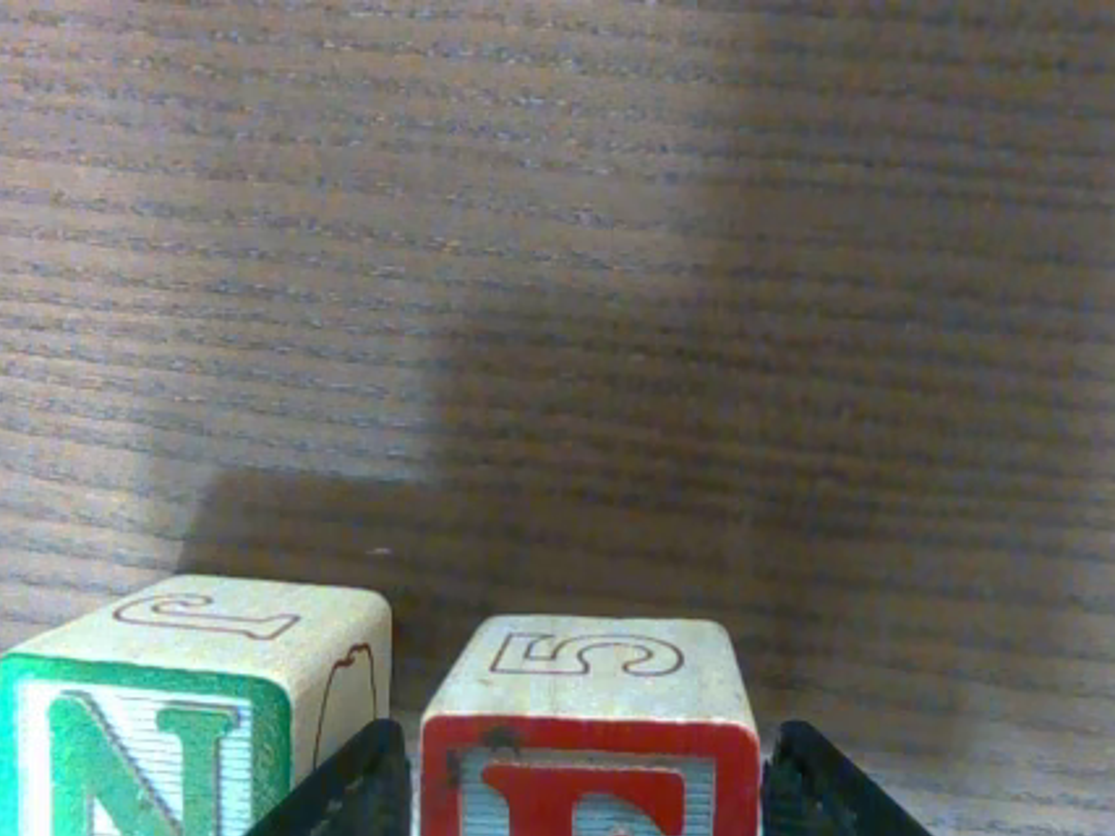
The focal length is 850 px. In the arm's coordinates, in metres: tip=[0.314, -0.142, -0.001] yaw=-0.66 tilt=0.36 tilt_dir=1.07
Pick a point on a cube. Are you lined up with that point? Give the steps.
Cube: pixel (181, 701)
Spot straight below the gripper: (570, 771)
Offset right in the image ≈ -0.034 m
Offset up in the image ≈ 0.014 m
Image right, in the arm's axes = (cos(yaw), sin(yaw)) = (cos(-0.66), sin(-0.66)) = (0.790, -0.613)
Image up, in the arm's axes = (-sin(yaw), cos(yaw)) = (0.613, 0.790)
Move = offset right · image right + offset up · image up = -0.034 · (0.790, -0.613) + 0.014 · (0.613, 0.790) = (-0.018, 0.032) m
New position = tip + move = (0.314, -0.142) + (-0.018, 0.032) = (0.296, -0.110) m
Length of the move = √((-0.018)² + 0.032²) = 0.037 m
Lined up (within 0.02 m)? 0.037 ≥ 0.02, so no
